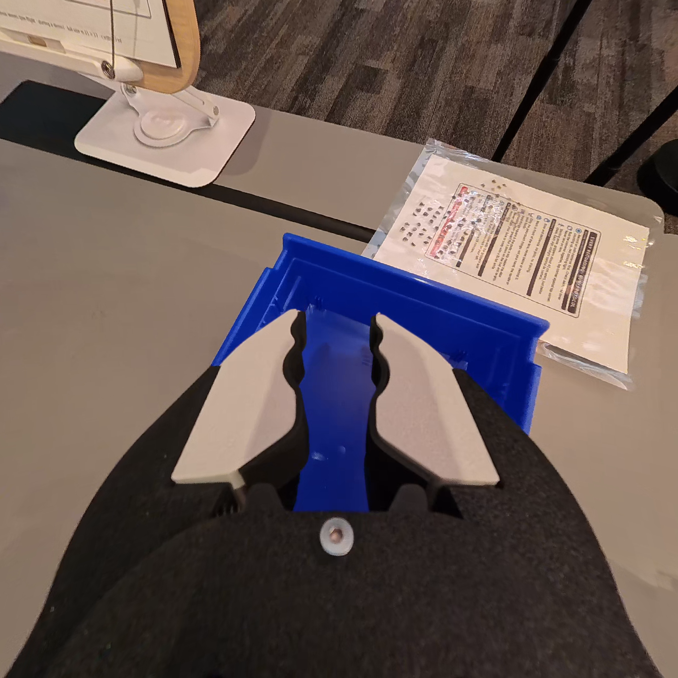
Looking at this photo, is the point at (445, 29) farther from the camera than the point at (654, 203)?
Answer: yes
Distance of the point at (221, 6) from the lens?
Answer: about 5.8 ft
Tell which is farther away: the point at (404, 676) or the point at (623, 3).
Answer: the point at (623, 3)
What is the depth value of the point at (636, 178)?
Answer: about 4.2 ft
